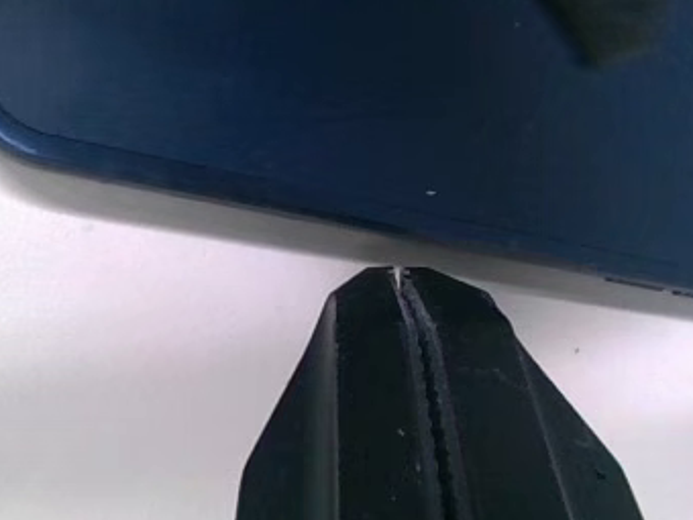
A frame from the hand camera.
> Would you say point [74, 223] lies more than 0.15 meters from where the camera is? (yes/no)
no
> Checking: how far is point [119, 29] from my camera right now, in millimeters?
99 millimeters
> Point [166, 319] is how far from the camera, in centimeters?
10.9 centimeters
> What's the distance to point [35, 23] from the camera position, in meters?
0.097 meters
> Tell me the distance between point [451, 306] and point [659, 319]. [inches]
3.2 inches
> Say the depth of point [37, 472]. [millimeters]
102 millimeters
